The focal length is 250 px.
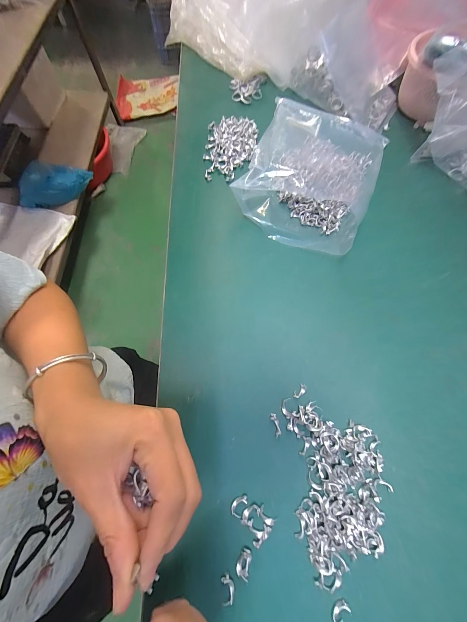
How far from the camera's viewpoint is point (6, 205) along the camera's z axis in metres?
1.041

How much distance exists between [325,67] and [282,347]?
21.80 inches

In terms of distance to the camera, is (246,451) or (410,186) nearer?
(246,451)

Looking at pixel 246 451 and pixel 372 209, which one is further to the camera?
pixel 372 209

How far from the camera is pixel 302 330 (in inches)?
12.83

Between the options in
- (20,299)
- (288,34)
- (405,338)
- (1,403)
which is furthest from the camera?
(288,34)

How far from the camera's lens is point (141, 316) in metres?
1.132

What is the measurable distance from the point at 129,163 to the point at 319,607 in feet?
5.728

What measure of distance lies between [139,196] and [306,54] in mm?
1068

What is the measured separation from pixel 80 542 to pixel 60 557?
1.05 inches

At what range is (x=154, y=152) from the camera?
141.5 centimetres

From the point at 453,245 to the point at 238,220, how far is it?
1.083 feet

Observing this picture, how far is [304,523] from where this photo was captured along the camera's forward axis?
9.79 inches

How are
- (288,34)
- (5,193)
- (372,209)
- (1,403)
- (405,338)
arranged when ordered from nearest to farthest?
(1,403) < (405,338) < (372,209) < (288,34) < (5,193)

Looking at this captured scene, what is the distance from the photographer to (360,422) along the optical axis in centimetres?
28.6

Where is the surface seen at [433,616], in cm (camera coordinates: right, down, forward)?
(17.8, 27.2, 23.1)

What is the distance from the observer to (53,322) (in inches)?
9.68

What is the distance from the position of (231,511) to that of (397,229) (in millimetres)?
437

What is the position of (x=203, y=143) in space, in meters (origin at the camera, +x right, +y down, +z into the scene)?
(-0.053, -0.298, 0.435)

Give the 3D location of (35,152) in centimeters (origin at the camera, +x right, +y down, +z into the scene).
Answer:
(-95.4, -76.5, 117.2)

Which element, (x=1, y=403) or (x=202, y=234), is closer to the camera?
(x=1, y=403)

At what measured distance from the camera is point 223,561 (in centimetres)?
23.7

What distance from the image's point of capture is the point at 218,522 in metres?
0.247
